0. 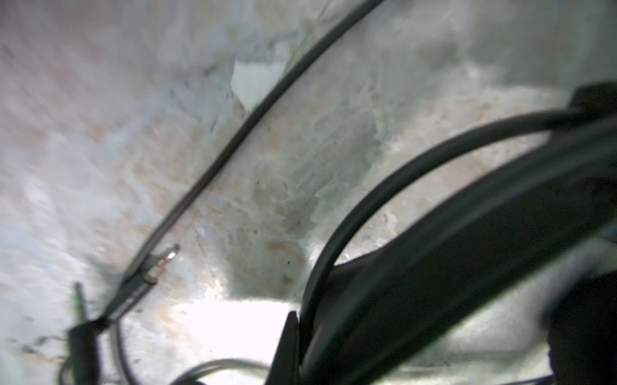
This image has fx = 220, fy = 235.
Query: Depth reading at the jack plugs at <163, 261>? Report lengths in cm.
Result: The distance between the lens and the jack plugs at <163, 261> is 9.1 cm.
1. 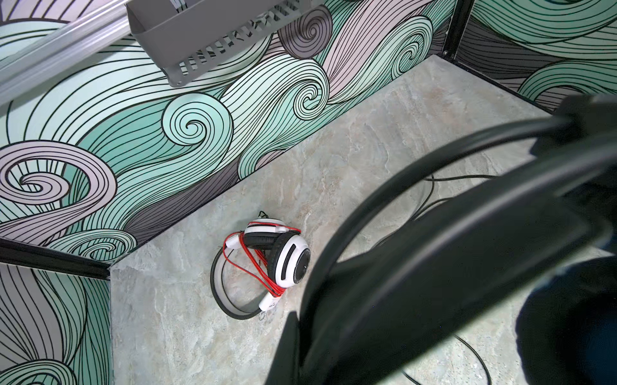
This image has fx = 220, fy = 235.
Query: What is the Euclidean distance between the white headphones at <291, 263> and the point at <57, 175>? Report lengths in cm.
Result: The point at <57, 175> lies at a distance from the white headphones at <291, 263> of about 47.9 cm.
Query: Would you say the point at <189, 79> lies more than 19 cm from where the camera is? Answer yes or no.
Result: yes
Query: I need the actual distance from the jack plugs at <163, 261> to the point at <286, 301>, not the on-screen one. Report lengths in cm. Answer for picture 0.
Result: In the real scene, the jack plugs at <163, 261> and the point at <286, 301> are separated by 5.6 cm, point to point.
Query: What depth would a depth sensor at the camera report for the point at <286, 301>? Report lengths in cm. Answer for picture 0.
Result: The depth of the point at <286, 301> is 10.4 cm.
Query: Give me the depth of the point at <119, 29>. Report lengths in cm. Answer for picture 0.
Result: The point at <119, 29> has a depth from the camera of 7.0 cm.
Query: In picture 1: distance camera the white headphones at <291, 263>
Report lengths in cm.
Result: The white headphones at <291, 263> appear at a camera distance of 39.5 cm.
